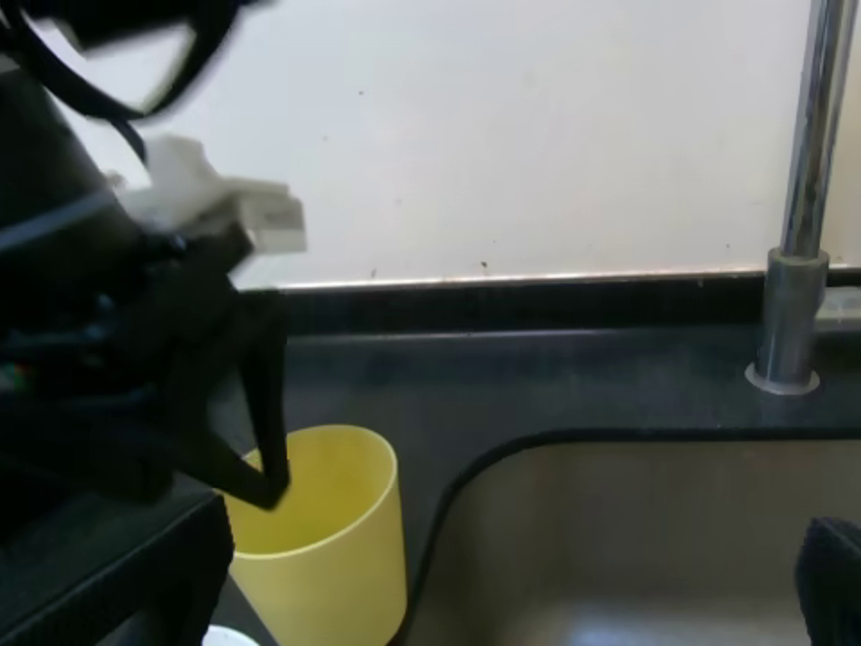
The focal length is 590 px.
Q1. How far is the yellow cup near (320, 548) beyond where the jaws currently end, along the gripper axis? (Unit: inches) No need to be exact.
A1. 3 in

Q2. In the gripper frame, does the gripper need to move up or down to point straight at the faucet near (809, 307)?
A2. Down

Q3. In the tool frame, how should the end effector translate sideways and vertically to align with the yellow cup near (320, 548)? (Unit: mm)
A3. Left: 70 mm, down: 92 mm

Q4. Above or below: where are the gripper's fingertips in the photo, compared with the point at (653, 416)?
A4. Below

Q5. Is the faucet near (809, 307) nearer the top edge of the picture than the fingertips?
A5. Yes

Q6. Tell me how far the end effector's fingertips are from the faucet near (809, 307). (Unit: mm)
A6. 338 mm

